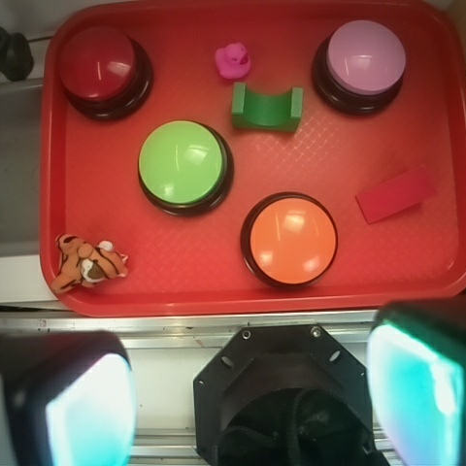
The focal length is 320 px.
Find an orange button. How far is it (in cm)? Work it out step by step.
Location: (290, 239)
Endpoints: (241, 240), (337, 240)
Span in the image = 337 − 241 = 96 px
Physical span ≈ 7.8 cm
Depth = focal length × physical span / span in the image = 320 × 7.8 / 96 = 26.0 cm
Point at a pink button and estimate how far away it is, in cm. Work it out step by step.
Location: (364, 58)
Endpoints: (366, 20), (366, 95)
Span in the image = 95 − 20 = 75 px
Physical span ≈ 6.6 cm
Depth = focal length × physical span / span in the image = 320 × 6.6 / 75 = 28.2 cm
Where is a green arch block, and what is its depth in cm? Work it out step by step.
Location: (267, 106)
Endpoints: (232, 105), (302, 111)
Span in the image = √((302 − 232)² + (111 − 105)²) = 70 px
Physical span ≈ 5.8 cm
Depth = focal length × physical span / span in the image = 320 × 5.8 / 70 = 26.5 cm
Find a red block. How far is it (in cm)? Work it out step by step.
Location: (395, 195)
Endpoints: (362, 210), (431, 179)
Span in the image = √((431 − 362)² + (210 − 179)²) = 76 px
Physical span ≈ 7.2 cm
Depth = focal length × physical span / span in the image = 320 × 7.2 / 76 = 30.3 cm
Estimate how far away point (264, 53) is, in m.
0.300
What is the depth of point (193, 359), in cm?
28.2
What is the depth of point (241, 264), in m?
0.289
